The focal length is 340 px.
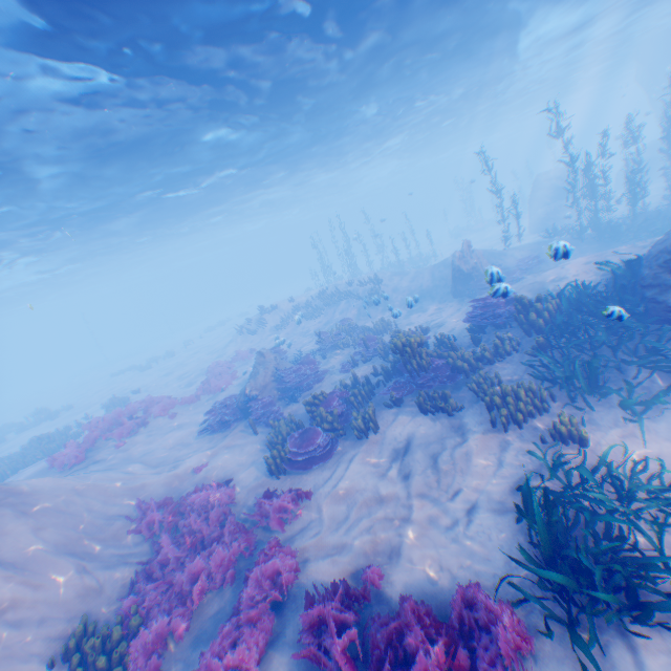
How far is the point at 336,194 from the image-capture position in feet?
196

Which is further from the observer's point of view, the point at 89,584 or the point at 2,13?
the point at 2,13

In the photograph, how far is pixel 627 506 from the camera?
5504 millimetres

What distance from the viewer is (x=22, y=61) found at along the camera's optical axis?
8938 mm

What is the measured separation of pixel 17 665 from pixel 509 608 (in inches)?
310

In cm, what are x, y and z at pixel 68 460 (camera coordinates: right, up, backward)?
(-1025, -481, -1288)

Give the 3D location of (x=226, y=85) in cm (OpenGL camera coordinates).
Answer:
(-439, 1012, -1358)

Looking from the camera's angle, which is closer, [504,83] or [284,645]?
[284,645]

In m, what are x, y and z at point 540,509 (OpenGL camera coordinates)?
(3.43, -2.90, -5.61)

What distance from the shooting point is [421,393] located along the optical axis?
32.1ft

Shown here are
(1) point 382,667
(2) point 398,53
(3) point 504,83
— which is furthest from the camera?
(3) point 504,83

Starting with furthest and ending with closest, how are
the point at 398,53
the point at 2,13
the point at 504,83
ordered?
1. the point at 504,83
2. the point at 398,53
3. the point at 2,13

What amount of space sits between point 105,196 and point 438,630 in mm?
25485

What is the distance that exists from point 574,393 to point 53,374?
87821 millimetres

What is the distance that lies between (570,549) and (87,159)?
69.6 ft

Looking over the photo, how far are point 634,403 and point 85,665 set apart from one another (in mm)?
11217

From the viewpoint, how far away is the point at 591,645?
4020 mm

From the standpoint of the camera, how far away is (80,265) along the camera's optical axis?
1507 inches

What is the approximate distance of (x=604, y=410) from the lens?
7.29 metres

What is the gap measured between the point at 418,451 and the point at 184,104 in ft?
52.1

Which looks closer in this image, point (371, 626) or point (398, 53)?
point (371, 626)

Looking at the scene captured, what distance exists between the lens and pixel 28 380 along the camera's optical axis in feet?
261

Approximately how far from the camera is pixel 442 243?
4597cm
